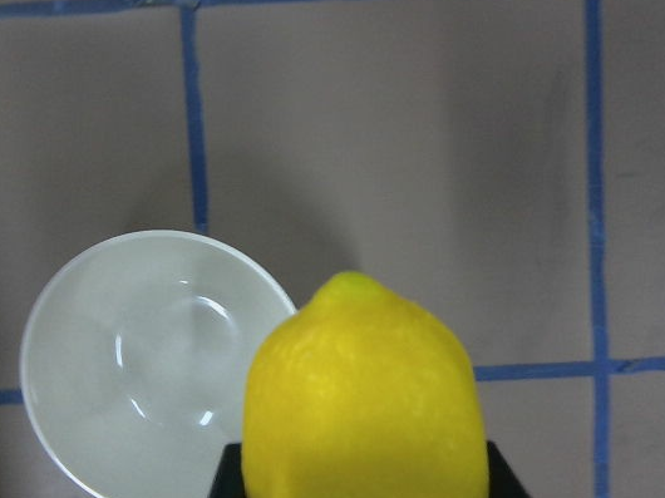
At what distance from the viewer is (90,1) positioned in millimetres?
352

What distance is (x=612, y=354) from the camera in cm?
37.3

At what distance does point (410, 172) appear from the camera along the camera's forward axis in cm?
36.3

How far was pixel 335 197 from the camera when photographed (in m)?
0.363

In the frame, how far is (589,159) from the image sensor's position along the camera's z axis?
36.4 centimetres

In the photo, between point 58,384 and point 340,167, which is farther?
point 340,167

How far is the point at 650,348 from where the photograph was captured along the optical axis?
373mm

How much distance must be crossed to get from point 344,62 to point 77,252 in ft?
0.672

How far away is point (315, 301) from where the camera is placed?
0.496 ft

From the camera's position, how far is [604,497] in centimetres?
38.0

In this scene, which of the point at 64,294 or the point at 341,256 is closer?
the point at 64,294

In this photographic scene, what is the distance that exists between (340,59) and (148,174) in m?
0.138

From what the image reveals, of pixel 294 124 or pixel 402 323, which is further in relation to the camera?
pixel 294 124

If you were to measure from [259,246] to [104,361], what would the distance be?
0.119 metres

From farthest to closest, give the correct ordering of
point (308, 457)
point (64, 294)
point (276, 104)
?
point (276, 104), point (64, 294), point (308, 457)

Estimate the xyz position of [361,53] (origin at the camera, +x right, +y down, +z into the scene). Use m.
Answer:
(0.018, -0.118, 0.357)

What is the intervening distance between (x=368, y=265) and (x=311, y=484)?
0.244 metres

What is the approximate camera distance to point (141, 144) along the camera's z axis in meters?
0.359

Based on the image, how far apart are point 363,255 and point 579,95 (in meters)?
0.162

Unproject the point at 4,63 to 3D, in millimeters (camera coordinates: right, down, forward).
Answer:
(-201, -114, 353)

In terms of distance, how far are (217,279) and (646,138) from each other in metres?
0.277

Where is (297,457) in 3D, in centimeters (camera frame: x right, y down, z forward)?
(-0.8, 4.6, 12.9)

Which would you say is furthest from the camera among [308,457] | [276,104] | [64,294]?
[276,104]
